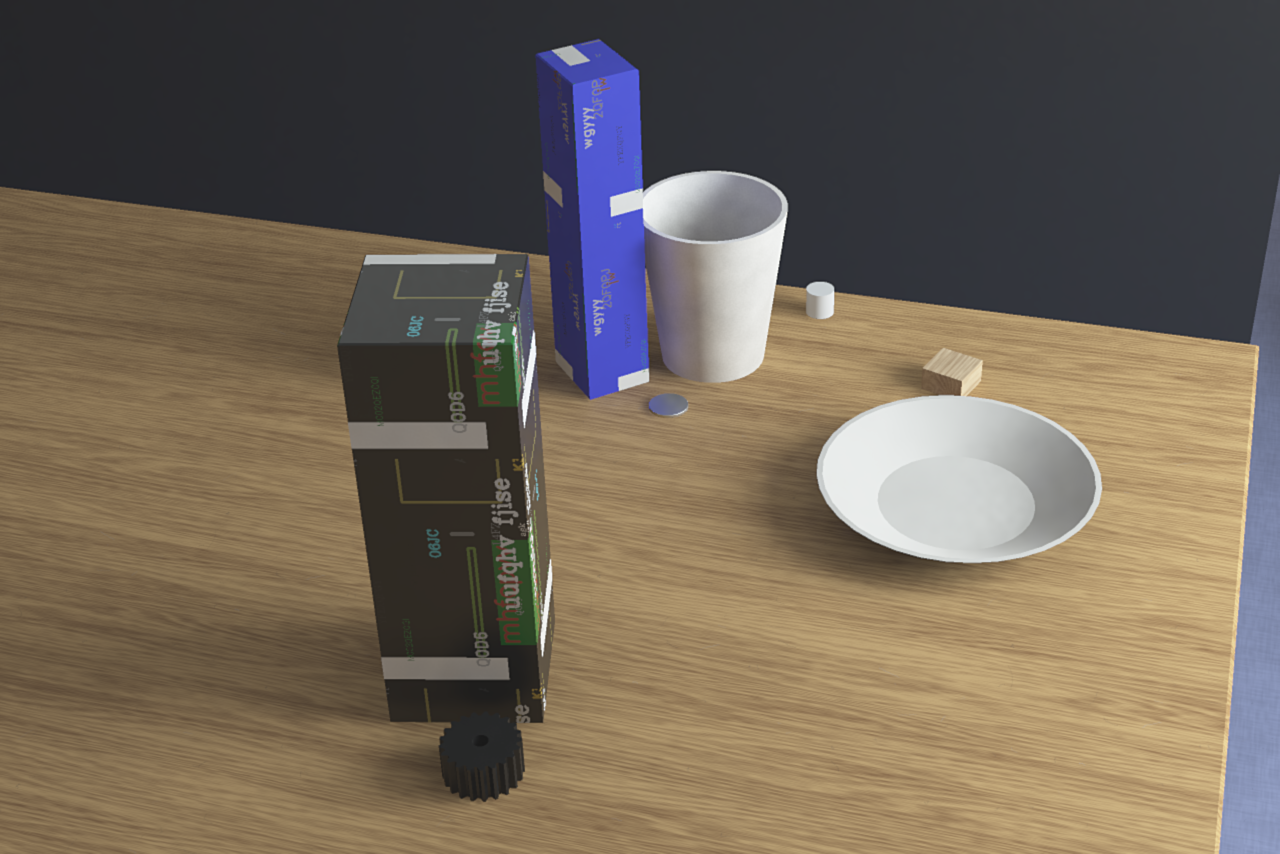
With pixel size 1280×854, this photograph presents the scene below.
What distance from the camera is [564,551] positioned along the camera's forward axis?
1.01 metres

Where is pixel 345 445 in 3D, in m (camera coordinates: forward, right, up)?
(1.093, -0.165, -0.010)

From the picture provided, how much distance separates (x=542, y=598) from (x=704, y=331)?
260 millimetres

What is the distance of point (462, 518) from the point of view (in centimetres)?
83.7

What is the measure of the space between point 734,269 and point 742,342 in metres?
0.06

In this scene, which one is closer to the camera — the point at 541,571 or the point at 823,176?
the point at 541,571

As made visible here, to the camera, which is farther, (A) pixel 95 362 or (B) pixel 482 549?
(A) pixel 95 362

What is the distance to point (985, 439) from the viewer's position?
106.2cm

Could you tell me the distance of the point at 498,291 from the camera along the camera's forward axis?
81.8cm

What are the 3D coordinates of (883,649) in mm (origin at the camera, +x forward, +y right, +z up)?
(939, 117, -107)

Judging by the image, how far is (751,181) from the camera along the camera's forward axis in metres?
1.13

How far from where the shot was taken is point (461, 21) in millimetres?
1587

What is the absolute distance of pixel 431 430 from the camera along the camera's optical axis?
2.660 feet

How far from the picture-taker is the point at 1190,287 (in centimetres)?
153.0

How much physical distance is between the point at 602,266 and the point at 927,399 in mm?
194

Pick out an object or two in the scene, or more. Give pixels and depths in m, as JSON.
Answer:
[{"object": "block", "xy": [951, 373], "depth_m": 1.108}, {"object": "gear", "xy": [482, 756], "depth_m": 0.861}]

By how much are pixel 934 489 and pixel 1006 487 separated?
0.04 meters

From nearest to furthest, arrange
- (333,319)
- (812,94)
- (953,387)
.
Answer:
1. (953,387)
2. (333,319)
3. (812,94)
